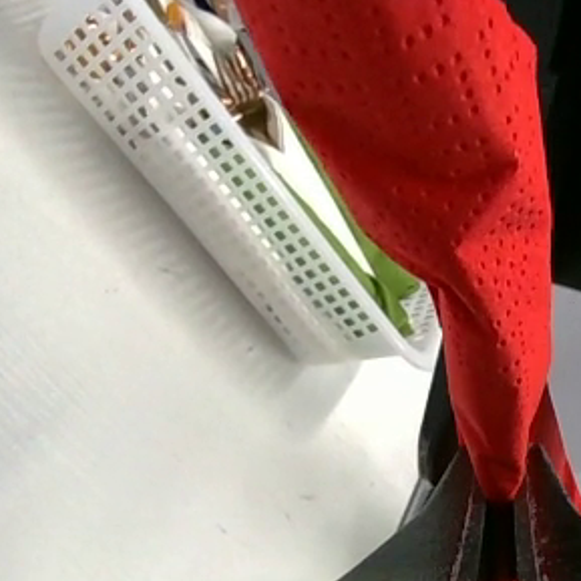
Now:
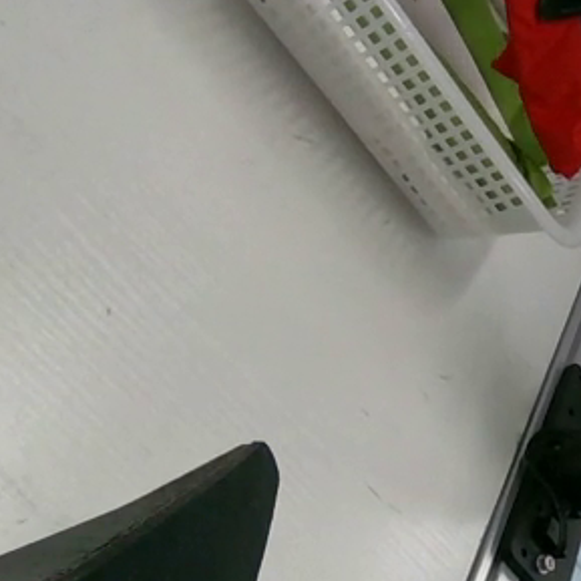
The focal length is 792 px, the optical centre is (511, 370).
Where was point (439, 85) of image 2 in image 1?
[297, 223]
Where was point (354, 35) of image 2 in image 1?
[219, 178]
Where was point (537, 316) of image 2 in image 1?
[403, 440]
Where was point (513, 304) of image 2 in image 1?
[378, 428]
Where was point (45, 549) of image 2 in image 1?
on the gripper
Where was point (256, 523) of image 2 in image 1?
on the gripper
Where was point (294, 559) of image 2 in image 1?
out of view
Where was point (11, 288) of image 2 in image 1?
out of view
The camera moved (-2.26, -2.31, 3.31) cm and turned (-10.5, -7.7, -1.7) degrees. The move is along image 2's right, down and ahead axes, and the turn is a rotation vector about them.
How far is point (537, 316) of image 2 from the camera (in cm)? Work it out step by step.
Same point in image 1: (403, 440)
Lens distortion: small
With the camera's turn undone = (403, 440) rotated by (10.5, 7.7, 1.7) degrees = (510, 293)
Disparity in x = 510 - 537 = -27 px
Pixels from centre = 510 - 511 = -1 px
Depth = (focal length × move right - pixels from centre × move ahead) / disparity = (792 × (-2.26) - (-1) × 3.31) / (-27) = (-1789.92 - (-3.31)) / (-27) = -1786.61 / (-27) = 66.2 cm
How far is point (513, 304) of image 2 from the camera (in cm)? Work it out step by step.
Same point in image 1: (378, 428)
Lens distortion: small
With the camera's turn undone = (378, 428) rotated by (10.5, 7.7, 1.7) degrees = (486, 280)
Disparity in x = 486 - 513 = -27 px
Pixels from centre = 486 - 511 = -25 px
Depth = (focal length × move right - pixels from centre × move ahead) / disparity = (792 × (-2.26) - (-25) × 3.31) / (-27) = (-1789.92 - (-82.75)) / (-27) = -1707.17 / (-27) = 63.2 cm
